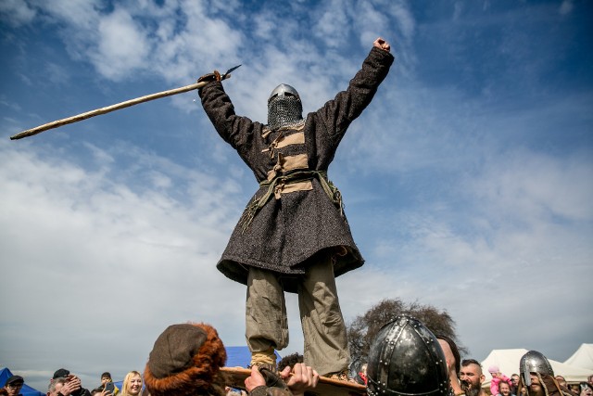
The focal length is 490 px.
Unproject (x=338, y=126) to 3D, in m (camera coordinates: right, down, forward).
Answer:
(0.35, -0.60, 4.12)

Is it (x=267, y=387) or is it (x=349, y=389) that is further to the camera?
(x=349, y=389)

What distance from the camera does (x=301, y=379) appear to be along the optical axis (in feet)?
8.29

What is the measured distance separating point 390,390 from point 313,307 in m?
1.61

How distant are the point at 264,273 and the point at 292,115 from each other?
145cm

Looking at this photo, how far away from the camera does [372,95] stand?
4109 millimetres

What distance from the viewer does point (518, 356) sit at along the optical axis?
65.5 feet

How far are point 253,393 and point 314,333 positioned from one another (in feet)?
4.82

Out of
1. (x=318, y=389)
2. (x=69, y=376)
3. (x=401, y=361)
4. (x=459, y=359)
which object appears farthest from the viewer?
(x=69, y=376)

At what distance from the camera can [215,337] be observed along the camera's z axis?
231 centimetres

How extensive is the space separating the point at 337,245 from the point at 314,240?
0.59ft

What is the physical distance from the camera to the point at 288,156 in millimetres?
4039

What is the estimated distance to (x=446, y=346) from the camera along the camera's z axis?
12.2ft

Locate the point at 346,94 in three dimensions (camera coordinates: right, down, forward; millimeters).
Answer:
(416, -871, 4129)

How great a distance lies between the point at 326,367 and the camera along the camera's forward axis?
3.48 m

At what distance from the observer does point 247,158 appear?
168 inches

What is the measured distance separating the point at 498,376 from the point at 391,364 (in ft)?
29.9

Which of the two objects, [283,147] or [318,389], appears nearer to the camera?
[318,389]

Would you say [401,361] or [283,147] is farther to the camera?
[283,147]

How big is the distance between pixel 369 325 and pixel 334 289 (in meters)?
20.5

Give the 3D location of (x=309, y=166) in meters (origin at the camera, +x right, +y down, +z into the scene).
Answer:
(0.10, -0.26, 4.02)

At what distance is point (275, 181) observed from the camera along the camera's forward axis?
4.00 meters

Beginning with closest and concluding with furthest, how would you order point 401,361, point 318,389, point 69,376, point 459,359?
1. point 401,361
2. point 318,389
3. point 459,359
4. point 69,376
